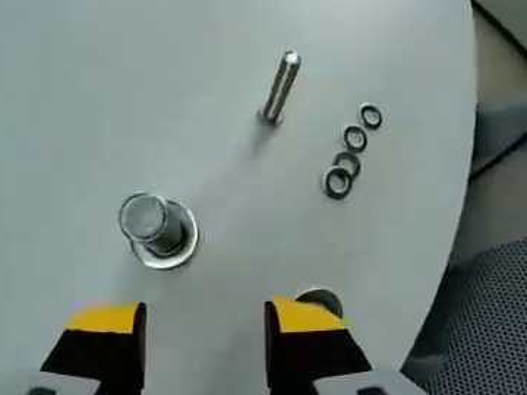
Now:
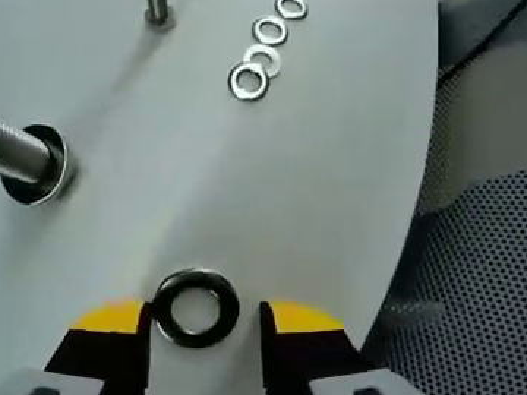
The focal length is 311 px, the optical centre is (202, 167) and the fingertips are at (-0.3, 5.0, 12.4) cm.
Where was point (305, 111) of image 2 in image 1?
[376, 208]
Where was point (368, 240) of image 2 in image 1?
[407, 305]
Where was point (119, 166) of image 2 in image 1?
[236, 242]
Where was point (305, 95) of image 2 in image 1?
[378, 194]
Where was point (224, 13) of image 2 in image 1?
[319, 117]
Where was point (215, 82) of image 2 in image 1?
[313, 180]
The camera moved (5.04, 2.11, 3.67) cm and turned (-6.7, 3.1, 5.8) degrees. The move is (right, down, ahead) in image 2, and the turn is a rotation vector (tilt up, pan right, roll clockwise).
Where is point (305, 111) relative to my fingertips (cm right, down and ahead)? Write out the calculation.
In image 1: (376, 208)
Lens distortion: too large to triangulate
Depth ≈ 14.2 cm
Right of the camera ≈ 4.9 cm
Down from the camera ≈ -2.7 cm
From the fingertips = (right, down, depth) - fingertips = (4.9, -2.7, 14.2) - (-0.3, 5.0, 12.4) = (5.2, -7.7, 1.8) cm
Between the fingers? no
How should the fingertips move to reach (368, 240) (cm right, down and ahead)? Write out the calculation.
In image 1: (407, 305)
Lens distortion: too large to triangulate
Depth ≈ 13.0 cm
Right of the camera ≈ 7.9 cm
Down from the camera ≈ 3.5 cm
From the fingertips = (right, down, depth) - fingertips = (7.9, 3.5, 13.0) - (-0.3, 5.0, 12.4) = (8.2, -1.5, 0.6) cm
Between the fingers? no
